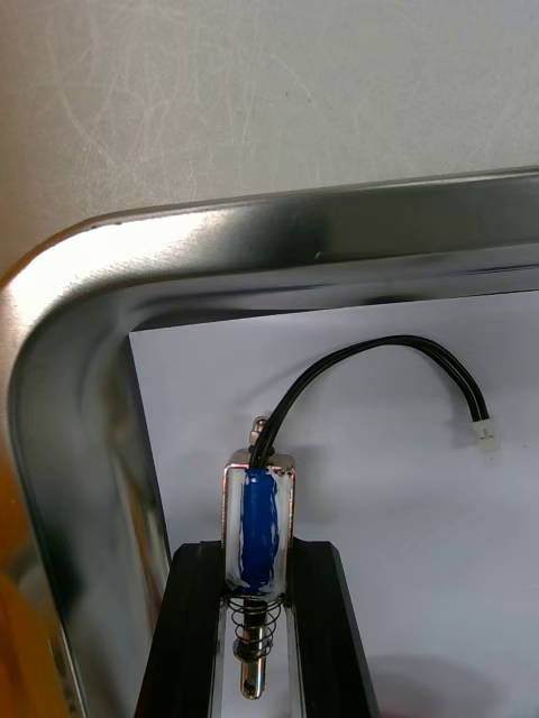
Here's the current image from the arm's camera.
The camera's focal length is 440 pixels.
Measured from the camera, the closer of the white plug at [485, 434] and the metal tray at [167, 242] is the metal tray.
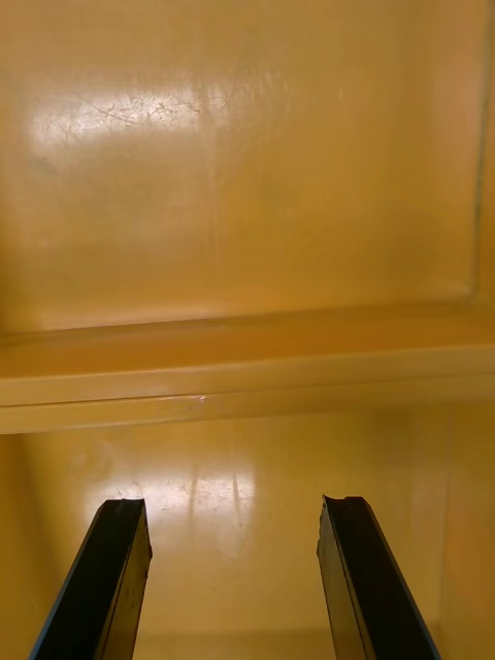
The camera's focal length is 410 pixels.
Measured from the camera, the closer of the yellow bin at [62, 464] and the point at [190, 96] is the point at [190, 96].
